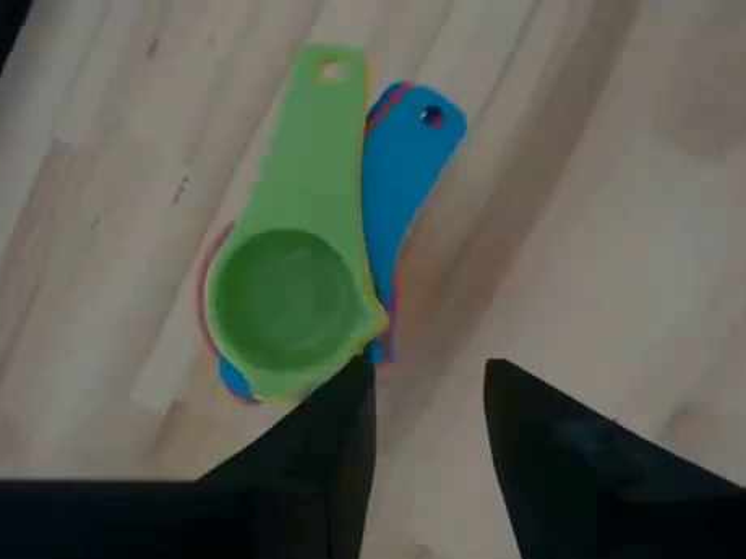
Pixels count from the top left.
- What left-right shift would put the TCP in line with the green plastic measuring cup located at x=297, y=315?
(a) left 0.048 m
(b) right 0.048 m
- a
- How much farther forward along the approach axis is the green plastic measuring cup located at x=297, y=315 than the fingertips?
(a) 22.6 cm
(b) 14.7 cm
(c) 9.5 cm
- c
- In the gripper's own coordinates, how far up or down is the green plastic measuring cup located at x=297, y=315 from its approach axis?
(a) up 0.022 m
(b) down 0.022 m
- b
